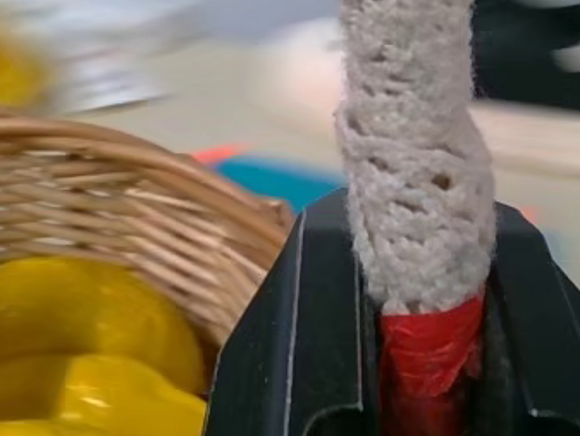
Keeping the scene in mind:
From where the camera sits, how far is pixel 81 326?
201 millimetres

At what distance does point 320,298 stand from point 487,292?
0.68 inches

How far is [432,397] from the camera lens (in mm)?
68

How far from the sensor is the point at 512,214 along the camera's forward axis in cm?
7.7

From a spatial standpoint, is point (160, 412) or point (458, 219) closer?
point (458, 219)

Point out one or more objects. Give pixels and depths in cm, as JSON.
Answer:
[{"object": "basket handle", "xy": [407, 112], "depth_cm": 6.2}]

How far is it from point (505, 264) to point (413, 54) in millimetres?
24

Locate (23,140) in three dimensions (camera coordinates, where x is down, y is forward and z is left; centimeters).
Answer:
(-2.5, 22.2, 8.5)

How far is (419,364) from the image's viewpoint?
0.066 meters

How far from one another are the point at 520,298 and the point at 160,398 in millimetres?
140

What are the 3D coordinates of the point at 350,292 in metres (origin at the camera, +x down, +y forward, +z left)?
(0.007, 0.065, -0.006)

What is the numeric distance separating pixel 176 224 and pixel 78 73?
1.202ft

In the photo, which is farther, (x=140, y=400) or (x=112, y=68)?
(x=112, y=68)

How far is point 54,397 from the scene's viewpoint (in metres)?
0.178

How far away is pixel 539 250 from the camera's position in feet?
0.234

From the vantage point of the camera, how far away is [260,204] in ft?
0.697

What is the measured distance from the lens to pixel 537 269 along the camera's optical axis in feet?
0.225

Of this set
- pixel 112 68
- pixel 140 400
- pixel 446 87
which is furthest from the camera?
pixel 112 68
